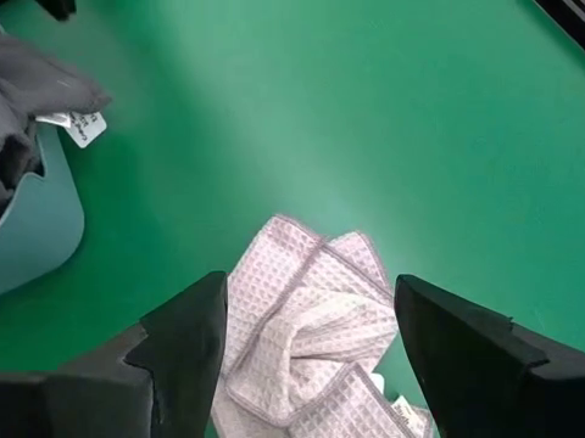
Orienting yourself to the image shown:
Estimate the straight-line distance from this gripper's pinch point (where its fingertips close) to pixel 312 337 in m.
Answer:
0.195

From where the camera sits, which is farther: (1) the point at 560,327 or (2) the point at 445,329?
(1) the point at 560,327

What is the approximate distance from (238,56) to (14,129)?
0.231m

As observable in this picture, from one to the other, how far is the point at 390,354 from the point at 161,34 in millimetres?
398

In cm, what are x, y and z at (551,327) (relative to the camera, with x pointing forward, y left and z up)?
(32.4, -20.8, -8.8)

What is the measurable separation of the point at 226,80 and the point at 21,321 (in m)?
0.298

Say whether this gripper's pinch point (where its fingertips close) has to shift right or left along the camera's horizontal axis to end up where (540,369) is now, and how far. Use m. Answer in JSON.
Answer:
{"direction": "right", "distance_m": 0.031}

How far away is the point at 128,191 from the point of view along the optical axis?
373 millimetres

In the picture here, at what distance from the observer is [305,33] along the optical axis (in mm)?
420

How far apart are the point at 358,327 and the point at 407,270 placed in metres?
0.073

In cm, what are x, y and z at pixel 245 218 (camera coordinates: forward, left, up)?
(36.1, 4.3, 0.1)

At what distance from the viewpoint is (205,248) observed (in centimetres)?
35.4

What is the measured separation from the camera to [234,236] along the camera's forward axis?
1.168 ft

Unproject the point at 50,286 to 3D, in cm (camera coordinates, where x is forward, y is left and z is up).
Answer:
(34.8, 21.9, -6.1)

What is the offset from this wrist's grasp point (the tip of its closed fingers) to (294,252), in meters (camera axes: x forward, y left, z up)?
(0.214, 0.005, -0.008)

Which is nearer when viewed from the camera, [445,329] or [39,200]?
[445,329]

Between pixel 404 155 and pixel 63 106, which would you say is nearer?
pixel 63 106

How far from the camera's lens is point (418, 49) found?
1.336 ft

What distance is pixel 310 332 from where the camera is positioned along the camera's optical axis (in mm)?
283

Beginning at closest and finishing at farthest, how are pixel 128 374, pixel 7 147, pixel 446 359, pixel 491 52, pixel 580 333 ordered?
pixel 128 374 < pixel 446 359 < pixel 7 147 < pixel 580 333 < pixel 491 52

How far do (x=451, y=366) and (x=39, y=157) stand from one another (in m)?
0.313

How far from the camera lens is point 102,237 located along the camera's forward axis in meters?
0.360

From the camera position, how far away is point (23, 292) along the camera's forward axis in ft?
1.141

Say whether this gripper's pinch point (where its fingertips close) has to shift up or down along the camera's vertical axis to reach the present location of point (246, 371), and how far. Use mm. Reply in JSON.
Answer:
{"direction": "down", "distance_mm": 88}

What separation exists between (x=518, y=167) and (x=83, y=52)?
1.506 ft

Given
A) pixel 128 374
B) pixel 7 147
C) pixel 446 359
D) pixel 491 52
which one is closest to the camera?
pixel 128 374

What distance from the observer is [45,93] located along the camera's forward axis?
0.290 m
